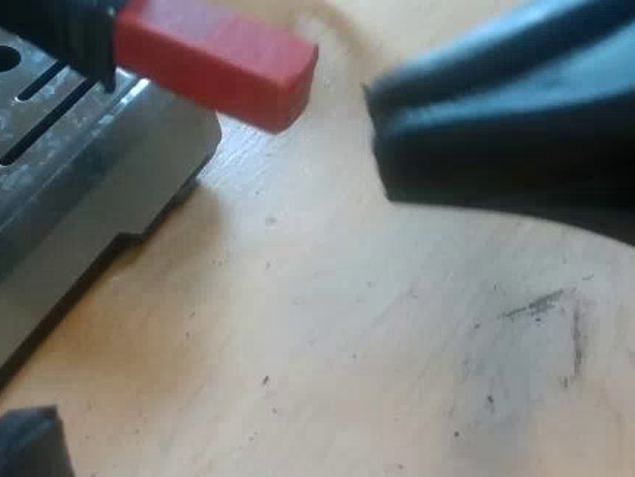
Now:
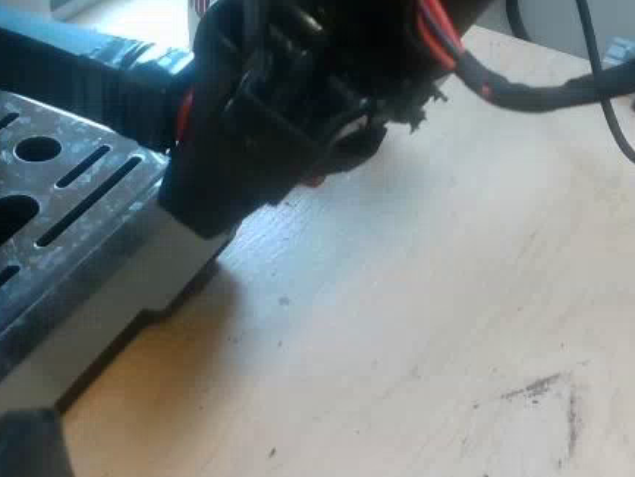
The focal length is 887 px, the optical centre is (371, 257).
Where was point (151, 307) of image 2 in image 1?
[129, 230]
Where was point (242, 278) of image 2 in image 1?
[225, 197]
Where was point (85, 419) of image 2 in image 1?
[63, 350]
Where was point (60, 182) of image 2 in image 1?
[22, 95]
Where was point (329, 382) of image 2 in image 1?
[322, 304]
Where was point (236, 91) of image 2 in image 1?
moved
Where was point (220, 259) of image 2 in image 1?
[201, 176]
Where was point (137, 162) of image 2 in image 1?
hidden
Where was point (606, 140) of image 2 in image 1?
hidden
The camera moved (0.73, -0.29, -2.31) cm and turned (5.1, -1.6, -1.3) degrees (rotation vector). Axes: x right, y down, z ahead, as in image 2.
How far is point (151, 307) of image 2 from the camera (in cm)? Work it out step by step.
Match in image 1: (129, 230)
Lens distortion: small
With the camera's turn undone = (129, 230) rotated by (-5.1, 1.6, 1.3) degrees = (155, 304)
Disparity in x = 155 - 151 = 4 px, too small to triangulate
Depth by eye ≈ 37.4 cm
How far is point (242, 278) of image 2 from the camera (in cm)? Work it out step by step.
Match in image 1: (225, 197)
Lens distortion: small
With the camera's turn undone = (225, 197) rotated by (-5.1, 1.6, 1.3) degrees = (251, 273)
Disparity in x = 251 - 242 = 9 px, too small to triangulate
Depth by eye ≈ 41.9 cm
